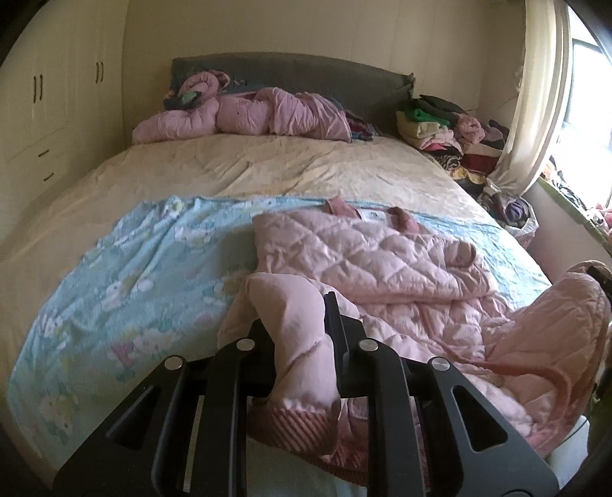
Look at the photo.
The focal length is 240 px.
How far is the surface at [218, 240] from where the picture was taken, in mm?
458 mm
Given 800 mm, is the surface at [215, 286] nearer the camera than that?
yes
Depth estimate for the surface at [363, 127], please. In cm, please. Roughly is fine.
140 cm
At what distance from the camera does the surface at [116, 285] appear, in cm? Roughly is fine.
32 cm
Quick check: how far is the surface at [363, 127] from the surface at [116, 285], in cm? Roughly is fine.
155 cm
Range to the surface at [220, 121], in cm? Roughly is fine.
118 cm
